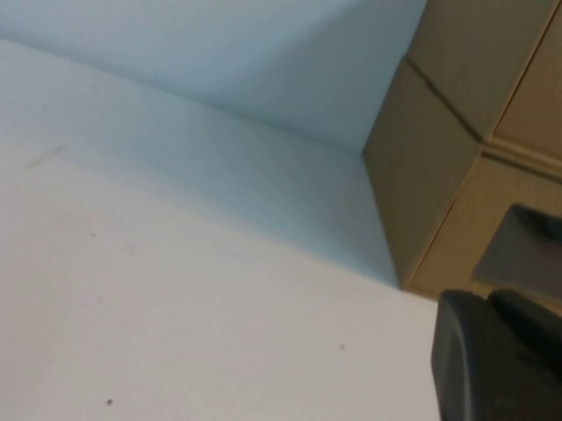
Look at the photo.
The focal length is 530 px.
[request] How far does the point at (344, 199) lie from the point of view of this shot? Roughly is fine.
[reply] 61 centimeters.
[request] How much distance separates the camera from the point at (173, 398)? Roughly is fine.
[reply] 29 centimeters.
[request] How far does the point at (173, 398) sit from the point at (37, 24)? Roughly is fine.
[reply] 58 centimeters.
[request] i need the depth for the point at (18, 154)
Roughly is fine.
[reply] 46 centimeters.
[request] At what distance from the camera does the point at (202, 303) appear? Roughly is fine.
[reply] 37 centimeters.
[request] Distance of the point at (526, 288) from the lens? Roughly is fine.
[reply] 45 centimeters.
[request] Looking at this photo, what's the depth of the point at (374, 289)? Roughly is fine.
[reply] 46 centimeters.
[request] What distance is the point at (37, 24) from the camera at? Roughly is fine.
[reply] 68 centimeters.
